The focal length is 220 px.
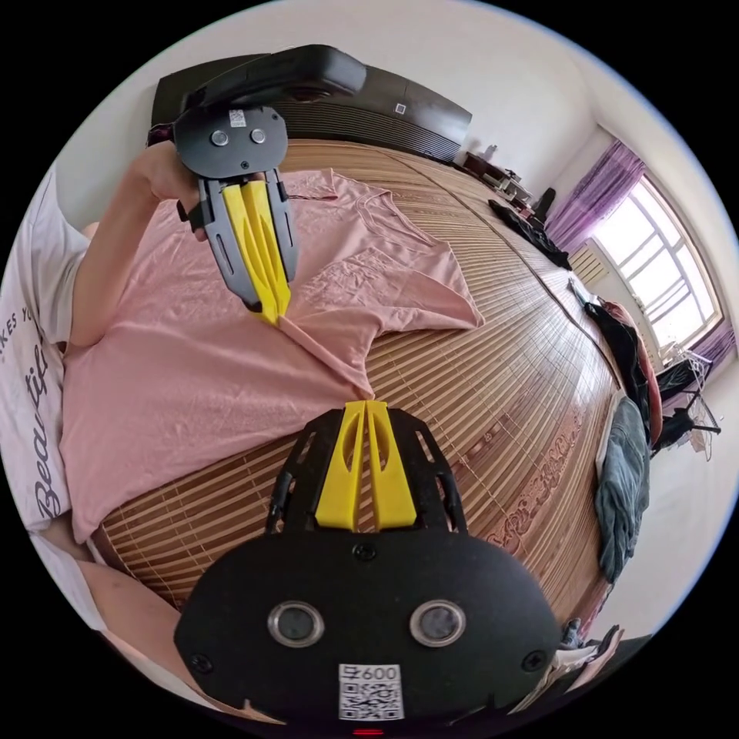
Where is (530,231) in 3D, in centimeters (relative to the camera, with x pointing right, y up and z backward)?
(74.7, 69.4, -70.2)

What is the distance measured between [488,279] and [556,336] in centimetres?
21.1

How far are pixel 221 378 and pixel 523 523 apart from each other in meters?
0.370

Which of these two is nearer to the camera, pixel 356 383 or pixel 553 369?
pixel 356 383

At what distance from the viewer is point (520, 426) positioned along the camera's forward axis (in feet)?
0.806

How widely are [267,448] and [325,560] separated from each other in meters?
0.155

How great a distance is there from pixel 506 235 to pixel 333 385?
0.806m

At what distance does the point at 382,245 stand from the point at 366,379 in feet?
0.806

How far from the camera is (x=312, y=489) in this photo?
0.219 ft

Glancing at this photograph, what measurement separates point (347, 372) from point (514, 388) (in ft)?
0.786

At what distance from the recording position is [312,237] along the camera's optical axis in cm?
28.7

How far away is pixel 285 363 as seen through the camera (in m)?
0.209

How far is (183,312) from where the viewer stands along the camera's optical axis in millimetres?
197

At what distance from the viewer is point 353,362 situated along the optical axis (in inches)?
8.49

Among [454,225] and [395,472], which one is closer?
[395,472]

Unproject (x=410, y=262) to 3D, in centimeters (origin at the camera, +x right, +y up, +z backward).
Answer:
(6.4, 18.6, -31.3)

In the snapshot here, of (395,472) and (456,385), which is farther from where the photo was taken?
(456,385)

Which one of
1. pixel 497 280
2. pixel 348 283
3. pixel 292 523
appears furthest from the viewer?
pixel 497 280

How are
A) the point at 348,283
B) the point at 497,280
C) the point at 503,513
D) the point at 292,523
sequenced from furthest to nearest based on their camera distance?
the point at 497,280, the point at 348,283, the point at 503,513, the point at 292,523

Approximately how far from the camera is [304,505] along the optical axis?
6.1cm

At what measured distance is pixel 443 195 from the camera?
0.549 m

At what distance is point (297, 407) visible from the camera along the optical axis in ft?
0.633

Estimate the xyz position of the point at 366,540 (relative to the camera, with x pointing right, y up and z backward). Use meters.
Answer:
(-0.001, -0.041, -0.047)
